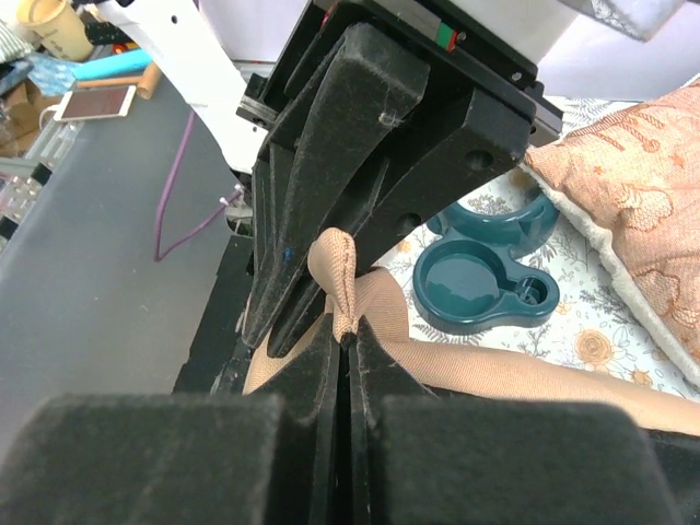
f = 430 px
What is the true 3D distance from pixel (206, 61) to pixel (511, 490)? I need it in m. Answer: 0.436 m.
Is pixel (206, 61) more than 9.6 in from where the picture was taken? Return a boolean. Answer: True
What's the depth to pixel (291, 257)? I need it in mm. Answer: 145 mm.
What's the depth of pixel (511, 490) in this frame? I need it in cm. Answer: 3.0 cm.
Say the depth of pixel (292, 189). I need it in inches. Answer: 5.2 in.
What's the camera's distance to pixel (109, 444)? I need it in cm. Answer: 3.2 cm.
